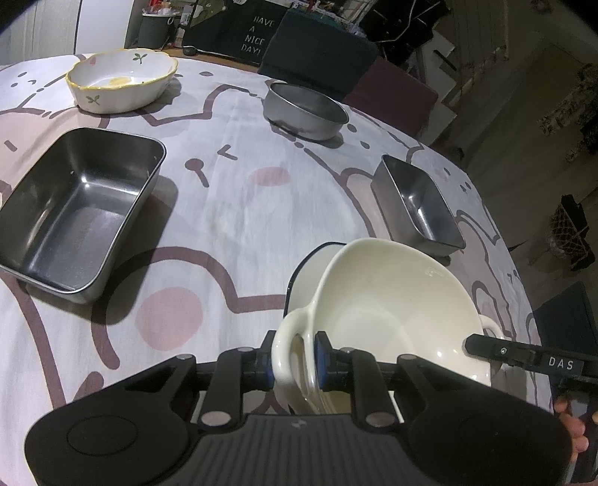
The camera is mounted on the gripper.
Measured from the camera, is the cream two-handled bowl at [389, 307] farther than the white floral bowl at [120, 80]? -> Nope
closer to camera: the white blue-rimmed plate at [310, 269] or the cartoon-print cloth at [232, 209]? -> The white blue-rimmed plate
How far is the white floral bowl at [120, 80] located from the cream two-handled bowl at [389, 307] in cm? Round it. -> 44 centimeters
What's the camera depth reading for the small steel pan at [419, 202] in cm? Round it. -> 37 centimeters
